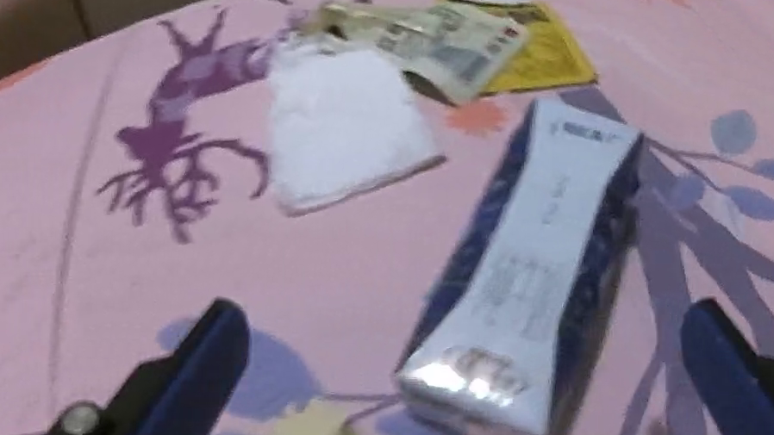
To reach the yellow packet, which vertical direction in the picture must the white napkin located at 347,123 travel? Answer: up
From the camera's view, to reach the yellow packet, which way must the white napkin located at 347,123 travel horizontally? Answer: right
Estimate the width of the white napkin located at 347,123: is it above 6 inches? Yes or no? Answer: no
